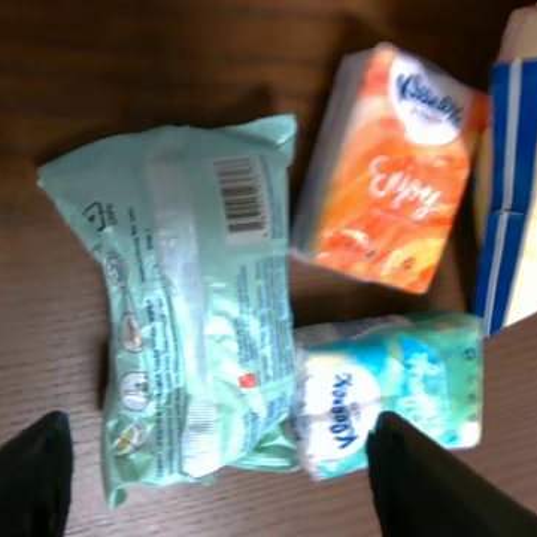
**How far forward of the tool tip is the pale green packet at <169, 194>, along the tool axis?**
65 mm ahead.

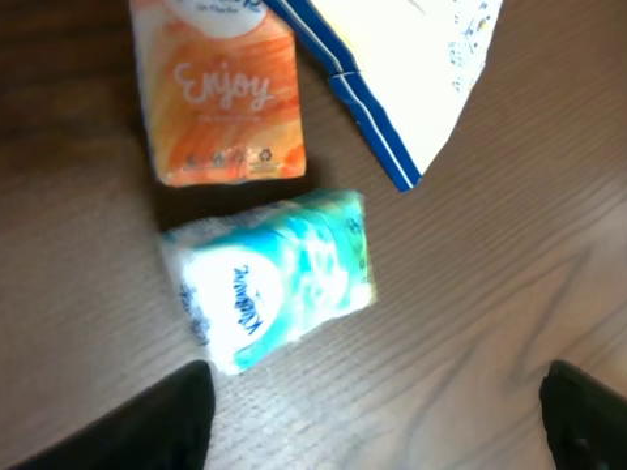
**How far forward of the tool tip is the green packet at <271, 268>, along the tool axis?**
54 mm ahead.

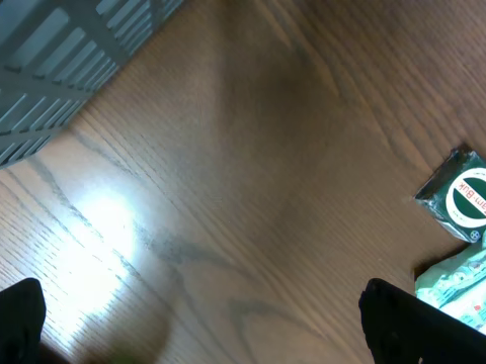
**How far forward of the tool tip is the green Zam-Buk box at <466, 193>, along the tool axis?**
192 mm ahead.

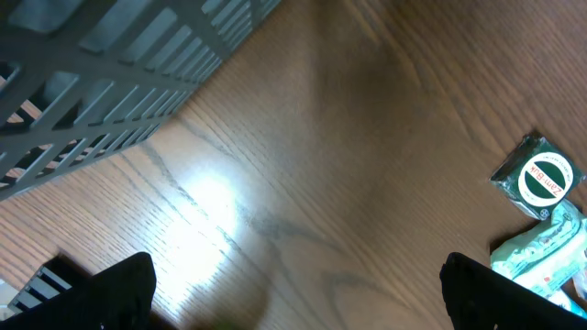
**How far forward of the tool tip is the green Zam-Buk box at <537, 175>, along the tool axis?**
192 mm ahead.

